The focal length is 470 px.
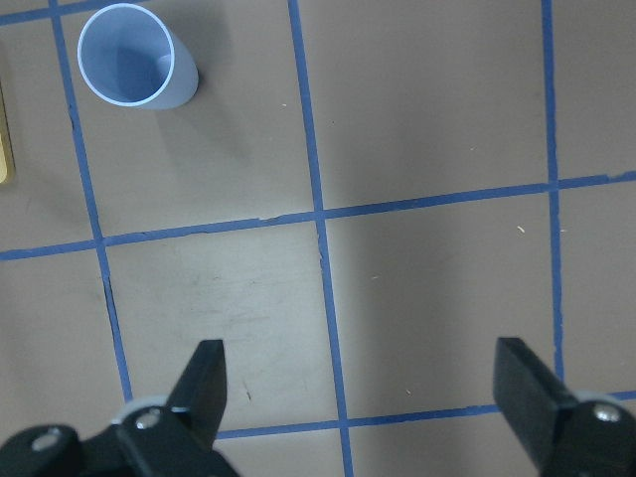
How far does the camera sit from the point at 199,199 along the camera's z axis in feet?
1.597

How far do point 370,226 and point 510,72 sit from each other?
0.204 meters

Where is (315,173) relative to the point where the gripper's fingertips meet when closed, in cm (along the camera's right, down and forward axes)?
(-2.2, -10.4, 31.9)

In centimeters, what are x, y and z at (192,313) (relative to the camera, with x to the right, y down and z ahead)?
(-14.6, 8.4, 50.7)

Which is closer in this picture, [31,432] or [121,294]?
[31,432]

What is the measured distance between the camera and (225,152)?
47.8 centimetres

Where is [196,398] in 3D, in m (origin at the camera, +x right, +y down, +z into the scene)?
(-0.032, 0.040, 0.114)

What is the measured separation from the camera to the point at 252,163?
18.85 inches

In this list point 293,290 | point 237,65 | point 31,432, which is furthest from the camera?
point 293,290

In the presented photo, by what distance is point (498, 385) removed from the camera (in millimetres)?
142

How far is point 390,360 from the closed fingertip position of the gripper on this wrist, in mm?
366

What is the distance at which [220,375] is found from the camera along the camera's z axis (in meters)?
0.139

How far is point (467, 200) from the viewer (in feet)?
1.564

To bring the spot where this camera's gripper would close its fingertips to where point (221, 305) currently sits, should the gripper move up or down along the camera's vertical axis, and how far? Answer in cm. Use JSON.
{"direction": "down", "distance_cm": 3.6}

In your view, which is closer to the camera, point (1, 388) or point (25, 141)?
point (25, 141)

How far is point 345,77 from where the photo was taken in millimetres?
461

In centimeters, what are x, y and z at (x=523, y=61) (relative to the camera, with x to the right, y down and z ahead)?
(19.2, -17.2, 45.3)

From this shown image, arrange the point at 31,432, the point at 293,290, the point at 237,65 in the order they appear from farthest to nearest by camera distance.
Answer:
the point at 293,290 → the point at 237,65 → the point at 31,432

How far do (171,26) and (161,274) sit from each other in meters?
0.255

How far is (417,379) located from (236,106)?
34.8 cm

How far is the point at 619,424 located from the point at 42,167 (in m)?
0.544

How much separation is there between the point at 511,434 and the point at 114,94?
1.737ft

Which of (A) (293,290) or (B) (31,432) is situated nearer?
(B) (31,432)

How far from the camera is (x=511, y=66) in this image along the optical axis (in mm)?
454

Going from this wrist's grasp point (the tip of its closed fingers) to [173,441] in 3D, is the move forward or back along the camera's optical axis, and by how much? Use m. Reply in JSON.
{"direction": "back", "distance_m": 0.067}

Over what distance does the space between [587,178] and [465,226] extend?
0.130 m

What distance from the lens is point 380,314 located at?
19.68 inches
